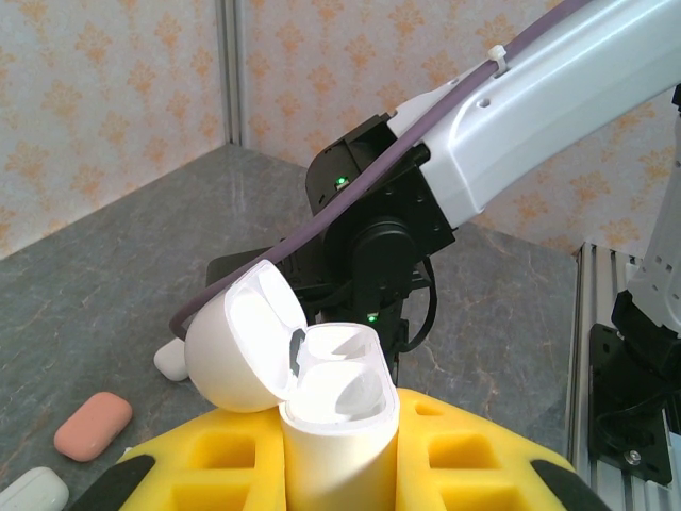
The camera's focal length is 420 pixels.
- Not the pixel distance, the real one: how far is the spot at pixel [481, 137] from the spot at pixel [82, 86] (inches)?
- About 24.4 inches
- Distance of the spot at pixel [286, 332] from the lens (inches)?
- About 3.4 inches
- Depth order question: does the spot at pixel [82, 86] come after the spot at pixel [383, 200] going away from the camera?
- Yes
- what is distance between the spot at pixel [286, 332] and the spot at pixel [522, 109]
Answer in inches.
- About 6.6 inches
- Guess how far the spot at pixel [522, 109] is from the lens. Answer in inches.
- About 7.6 inches
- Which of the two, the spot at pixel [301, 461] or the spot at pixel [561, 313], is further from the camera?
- The spot at pixel [561, 313]
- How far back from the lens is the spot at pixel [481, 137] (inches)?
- About 7.8 inches
